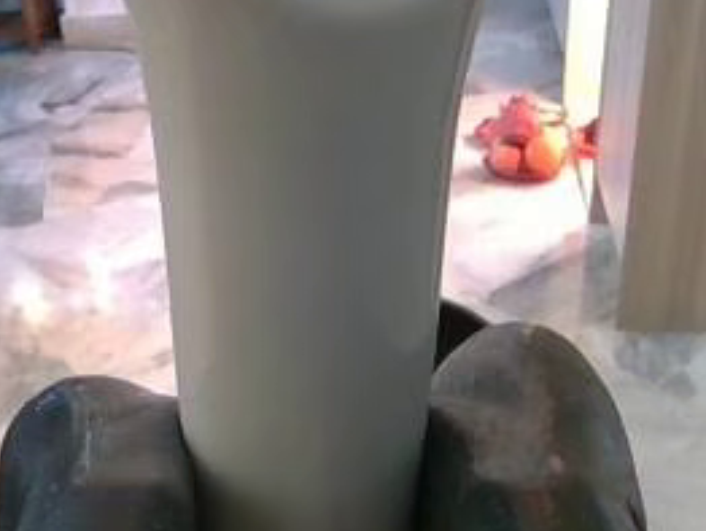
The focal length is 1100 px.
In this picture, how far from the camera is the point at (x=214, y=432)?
8.4 centimetres
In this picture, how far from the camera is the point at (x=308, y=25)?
6.7 centimetres
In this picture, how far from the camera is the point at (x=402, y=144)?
7.9 centimetres
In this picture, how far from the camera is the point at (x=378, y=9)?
7.0 centimetres
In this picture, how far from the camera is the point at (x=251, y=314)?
7.7 centimetres
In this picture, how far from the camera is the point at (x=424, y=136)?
8.3 centimetres
